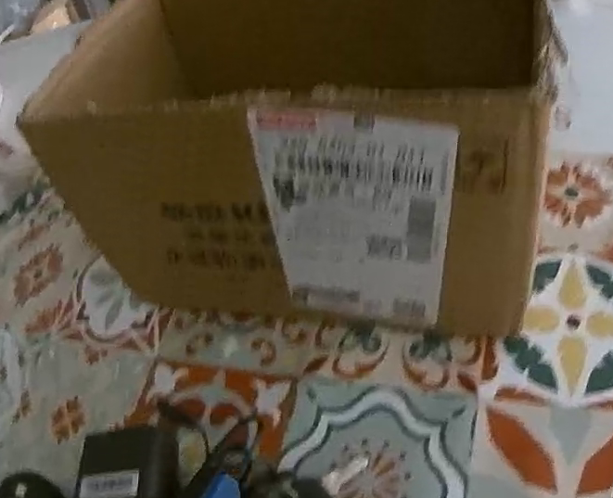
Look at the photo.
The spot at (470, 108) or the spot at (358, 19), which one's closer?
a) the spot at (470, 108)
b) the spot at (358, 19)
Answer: a
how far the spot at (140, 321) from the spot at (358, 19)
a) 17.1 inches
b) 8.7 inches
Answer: b
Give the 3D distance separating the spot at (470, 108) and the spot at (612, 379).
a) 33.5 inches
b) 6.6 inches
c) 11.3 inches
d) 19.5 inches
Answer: b
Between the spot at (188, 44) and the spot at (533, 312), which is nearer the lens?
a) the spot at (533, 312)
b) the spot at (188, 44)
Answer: a
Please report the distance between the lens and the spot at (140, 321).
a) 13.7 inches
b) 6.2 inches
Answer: a
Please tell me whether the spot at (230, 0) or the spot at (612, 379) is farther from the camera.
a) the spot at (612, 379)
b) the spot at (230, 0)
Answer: b
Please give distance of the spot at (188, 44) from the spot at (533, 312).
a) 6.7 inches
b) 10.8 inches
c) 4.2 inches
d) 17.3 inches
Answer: b
